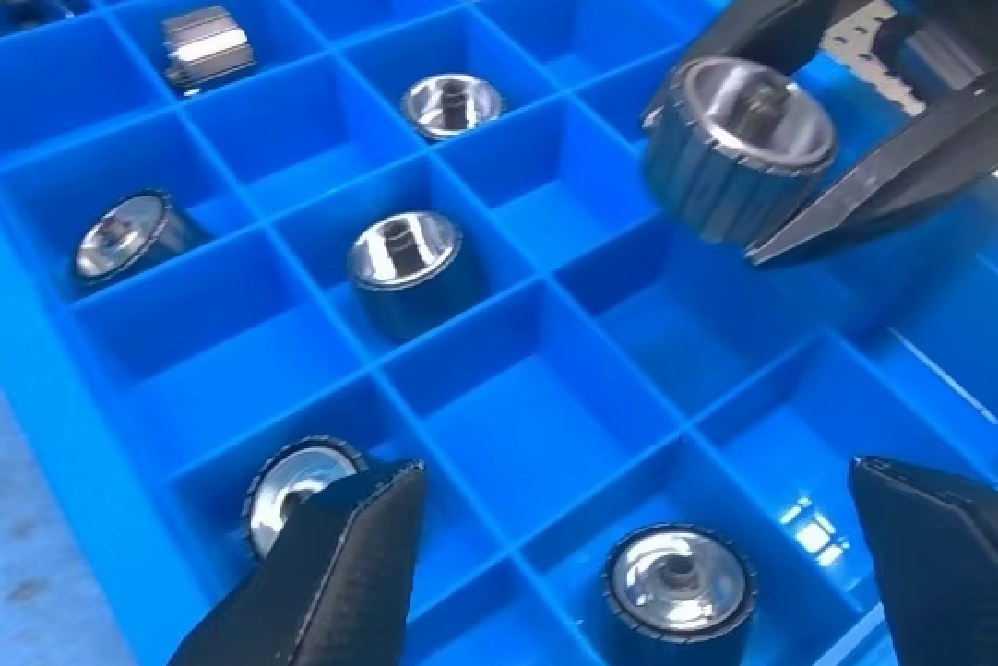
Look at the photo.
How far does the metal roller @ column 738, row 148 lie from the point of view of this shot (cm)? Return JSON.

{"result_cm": 13.2}

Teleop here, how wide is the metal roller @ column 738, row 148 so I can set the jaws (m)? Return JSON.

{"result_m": 0.033}

